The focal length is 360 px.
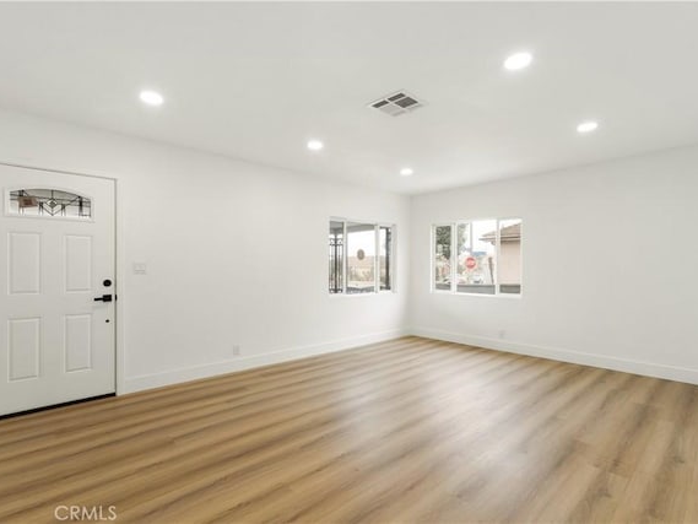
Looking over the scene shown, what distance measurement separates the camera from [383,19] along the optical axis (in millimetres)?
2107

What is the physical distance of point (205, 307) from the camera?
4440mm

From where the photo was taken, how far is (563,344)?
5.32 m

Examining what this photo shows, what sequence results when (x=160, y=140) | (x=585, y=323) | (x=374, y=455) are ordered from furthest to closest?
1. (x=585, y=323)
2. (x=160, y=140)
3. (x=374, y=455)

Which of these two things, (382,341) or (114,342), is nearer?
(114,342)

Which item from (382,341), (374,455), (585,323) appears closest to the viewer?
(374,455)

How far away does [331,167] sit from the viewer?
5.22m

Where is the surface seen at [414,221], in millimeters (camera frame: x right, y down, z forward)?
(1297, -812, 7258)

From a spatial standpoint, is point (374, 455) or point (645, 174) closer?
point (374, 455)

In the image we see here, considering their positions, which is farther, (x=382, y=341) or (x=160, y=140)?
(x=382, y=341)

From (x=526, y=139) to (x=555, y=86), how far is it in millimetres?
1254

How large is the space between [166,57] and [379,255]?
4.96 metres

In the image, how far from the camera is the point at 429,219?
6971 millimetres

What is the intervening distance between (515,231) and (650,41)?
447 centimetres

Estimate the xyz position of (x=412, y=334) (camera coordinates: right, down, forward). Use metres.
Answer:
(1.26, 1.44, 7.18)

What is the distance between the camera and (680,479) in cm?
240

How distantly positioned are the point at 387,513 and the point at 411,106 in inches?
121

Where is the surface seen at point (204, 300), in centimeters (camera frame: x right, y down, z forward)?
(-180, 47, 443)

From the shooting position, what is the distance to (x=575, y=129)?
3.83 m

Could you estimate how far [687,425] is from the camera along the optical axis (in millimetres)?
3209

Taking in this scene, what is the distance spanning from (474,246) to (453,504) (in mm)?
5034

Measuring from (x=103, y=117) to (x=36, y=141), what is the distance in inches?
26.6

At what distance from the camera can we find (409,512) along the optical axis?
6.67ft
